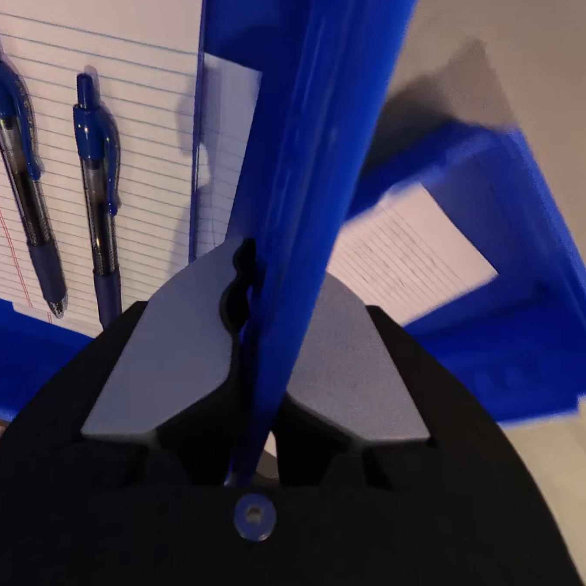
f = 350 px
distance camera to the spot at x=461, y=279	0.339m
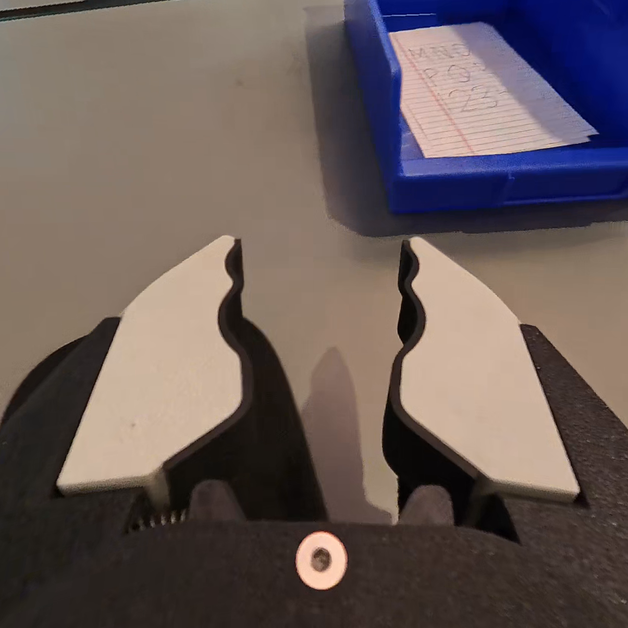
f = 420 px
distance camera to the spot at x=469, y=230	0.259m
